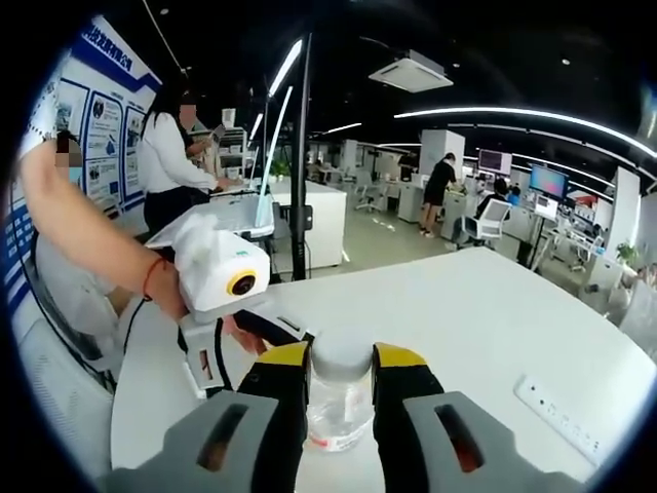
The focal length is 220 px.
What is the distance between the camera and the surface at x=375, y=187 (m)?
around 4.82 m
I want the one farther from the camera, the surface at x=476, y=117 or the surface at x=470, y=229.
the surface at x=476, y=117
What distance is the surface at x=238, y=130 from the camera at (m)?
around 3.56 m
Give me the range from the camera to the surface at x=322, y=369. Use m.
around 0.10 m
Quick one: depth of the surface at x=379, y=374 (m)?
around 0.08 m
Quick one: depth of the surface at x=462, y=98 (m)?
around 2.85 m
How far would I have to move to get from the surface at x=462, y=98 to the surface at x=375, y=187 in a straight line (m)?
around 2.86 m
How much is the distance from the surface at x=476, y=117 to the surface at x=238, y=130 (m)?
around 5.40 m
